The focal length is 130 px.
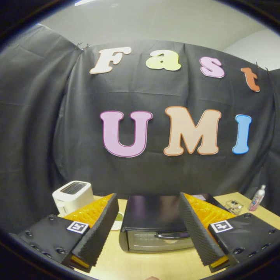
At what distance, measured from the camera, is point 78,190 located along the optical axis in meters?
0.476

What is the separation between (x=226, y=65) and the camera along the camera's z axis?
0.641 metres

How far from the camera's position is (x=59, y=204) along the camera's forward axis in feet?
1.221

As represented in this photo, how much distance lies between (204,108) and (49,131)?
38.48 inches

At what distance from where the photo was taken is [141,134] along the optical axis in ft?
2.285

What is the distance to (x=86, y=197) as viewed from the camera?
48.3 centimetres

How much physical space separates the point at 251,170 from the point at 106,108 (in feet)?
3.678

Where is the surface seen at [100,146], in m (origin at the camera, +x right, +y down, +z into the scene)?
(-0.231, 0.041, 0.718)

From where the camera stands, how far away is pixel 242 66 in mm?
627

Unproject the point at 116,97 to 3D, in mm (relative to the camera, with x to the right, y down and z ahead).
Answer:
(-142, -284, 703)

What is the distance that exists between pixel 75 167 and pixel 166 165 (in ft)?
1.869

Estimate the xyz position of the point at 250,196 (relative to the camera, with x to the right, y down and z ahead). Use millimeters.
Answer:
(903, 533, 644)

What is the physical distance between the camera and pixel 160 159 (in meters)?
0.694

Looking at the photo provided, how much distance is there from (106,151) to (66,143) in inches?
11.20

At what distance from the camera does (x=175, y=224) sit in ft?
0.841

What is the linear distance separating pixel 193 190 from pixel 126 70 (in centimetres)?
95.9

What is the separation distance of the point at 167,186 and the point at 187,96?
628mm

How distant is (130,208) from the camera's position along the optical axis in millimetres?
352
